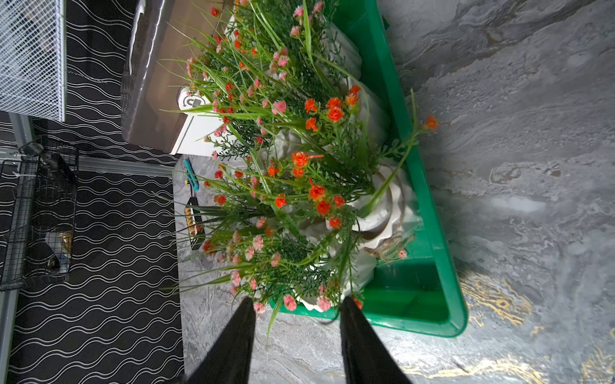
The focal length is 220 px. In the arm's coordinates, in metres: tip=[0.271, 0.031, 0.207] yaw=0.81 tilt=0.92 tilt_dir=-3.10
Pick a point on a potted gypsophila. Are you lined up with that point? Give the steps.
Potted gypsophila: at (315, 193)
Spot straight below the gripper: (423, 256)
Error right in the picture ≈ -0.019 m
Error up in the picture ≈ 0.053 m
Picture right, in the arm's axes = (cos(yaw), sin(yaw)) = (cos(0.81), sin(0.81)) = (0.689, 0.724)
Picture up, in the arm's axes = (-sin(yaw), cos(yaw)) = (-0.724, 0.689)
Move = error right * picture right + error up * picture up = -0.019 * (0.689, 0.724) + 0.053 * (-0.724, 0.689) = (-0.051, 0.023) m
Target = tip + move = (0.271, 0.031) + (-0.051, 0.023) = (0.220, 0.054) m
Distance to move = sqrt((-0.051)^2 + 0.023^2) = 0.056 m
Lined up (within 0.02 m)? 0.056 >= 0.02, so no
